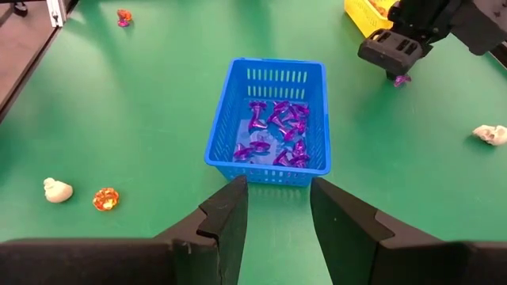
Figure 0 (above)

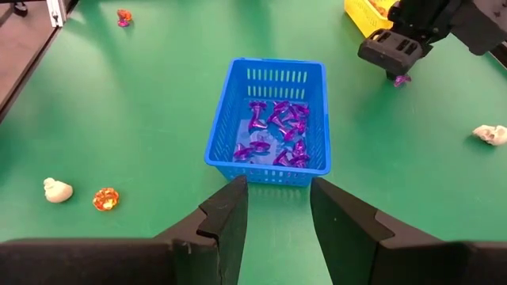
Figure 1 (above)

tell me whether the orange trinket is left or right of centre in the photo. Left.
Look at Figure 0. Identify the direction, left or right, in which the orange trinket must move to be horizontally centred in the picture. Right.
